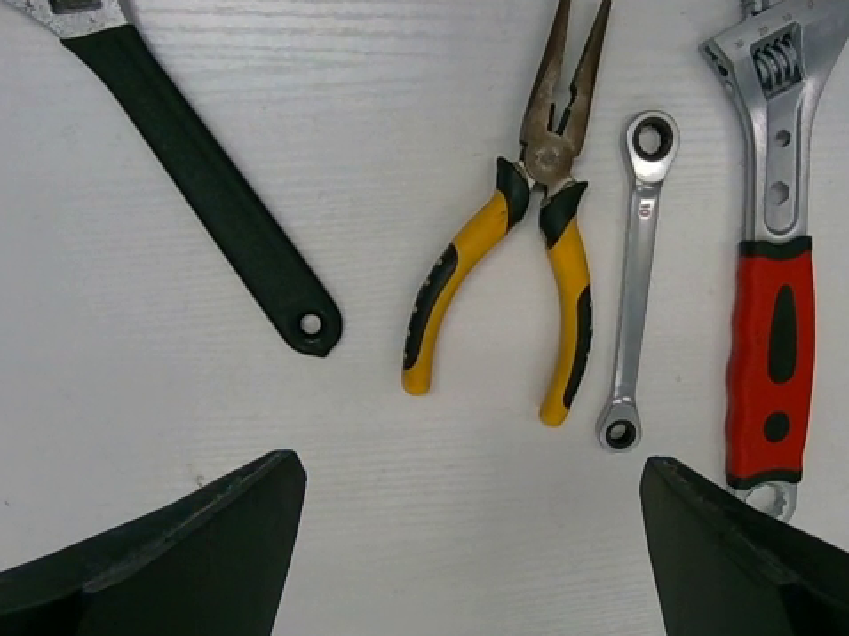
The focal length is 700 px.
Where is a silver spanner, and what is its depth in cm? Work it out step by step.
Pixel: (652, 134)
Opposite edges: (622, 450), (655, 111)
Size in pixels = √((655 - 622)² + (450 - 111)²) = 341 px
Actual size ≈ 13.6 cm
Depth = focal length · actual size / size in pixels = 700 · 13.6 / 341 = 27.9 cm
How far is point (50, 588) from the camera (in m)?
0.074
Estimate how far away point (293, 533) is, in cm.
14.1
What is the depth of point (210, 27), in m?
0.238
